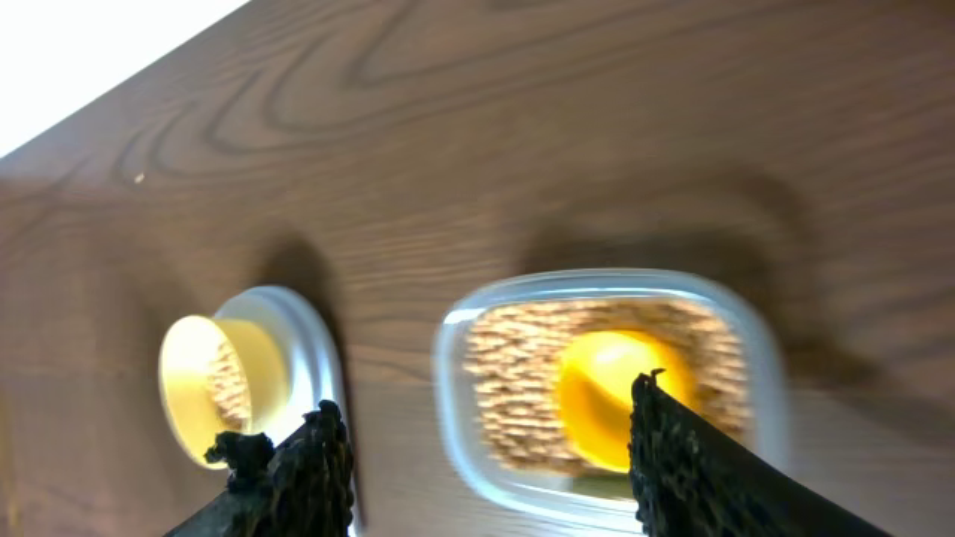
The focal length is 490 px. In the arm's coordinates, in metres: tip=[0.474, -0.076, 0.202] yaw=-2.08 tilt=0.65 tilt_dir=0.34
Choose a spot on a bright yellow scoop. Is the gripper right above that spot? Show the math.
Bright yellow scoop: pixel (605, 358)
Where the gripper would land: (638, 336)
Error right in the image: about -0.016 m
Error up in the image: about -0.012 m
Image right, in the arm's axes = (cos(yaw), sin(yaw)) = (cos(-2.08), sin(-2.08)) = (-0.487, -0.873)
Image up, in the arm's axes = (-sin(yaw), cos(yaw)) = (0.873, -0.487)
Move = error right * image right + error up * image up = -0.016 * (-0.487, -0.873) + (-0.012) * (0.873, -0.487) = (-0.003, 0.020) m
New position = tip + move = (0.474, -0.076) + (-0.003, 0.020) = (0.471, -0.056) m
Distance to move = sqrt((-0.003)^2 + 0.020^2) = 0.02022 m
Lined up (within 0.02 m)? 0.02022 >= 0.02, so no
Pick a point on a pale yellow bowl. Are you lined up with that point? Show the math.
Pale yellow bowl: pixel (197, 334)
Where the gripper would land: (638, 336)
Error right in the image: about -0.347 m
Error up in the image: about -0.027 m
Image right, in the arm's axes = (cos(yaw), sin(yaw)) = (cos(-2.08), sin(-2.08)) = (-0.487, -0.873)
Image up, in the arm's axes = (-sin(yaw), cos(yaw)) = (0.873, -0.487)
Move = error right * image right + error up * image up = -0.347 * (-0.487, -0.873) + (-0.027) * (0.873, -0.487) = (0.145, 0.316) m
New position = tip + move = (0.474, -0.076) + (0.145, 0.316) = (0.619, 0.240) m
Distance to move = sqrt(0.145^2 + 0.316^2) = 0.348 m
Lined up (within 0.02 m)? 0.348 >= 0.02, so no
